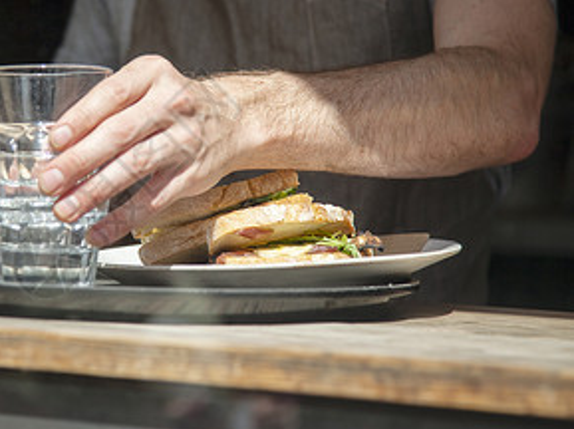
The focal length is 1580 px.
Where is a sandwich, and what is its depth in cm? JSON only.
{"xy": [253, 227], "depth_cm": 100.1}
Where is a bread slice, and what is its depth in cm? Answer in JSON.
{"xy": [217, 201], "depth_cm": 104.8}
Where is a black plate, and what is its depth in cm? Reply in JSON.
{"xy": [128, 298], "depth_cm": 89.8}
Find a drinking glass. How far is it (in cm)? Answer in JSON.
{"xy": [26, 102], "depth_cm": 97.3}
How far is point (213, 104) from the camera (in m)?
1.006
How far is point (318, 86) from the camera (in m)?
1.137
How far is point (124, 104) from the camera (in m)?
0.952
